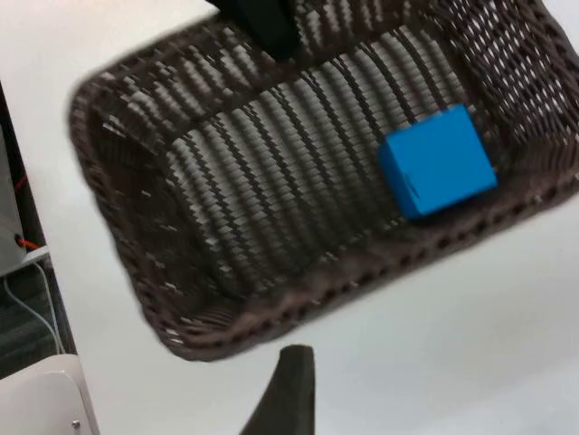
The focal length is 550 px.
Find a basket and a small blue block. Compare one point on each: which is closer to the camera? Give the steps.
Basket: pixel (228, 159), depth ≈ 47.7 cm
Small blue block: pixel (435, 163), depth ≈ 37.4 cm
Compare the depths: 37.4 < 47.7
Answer: small blue block
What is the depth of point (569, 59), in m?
0.360
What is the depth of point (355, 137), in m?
0.473
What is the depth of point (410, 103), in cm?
46.8
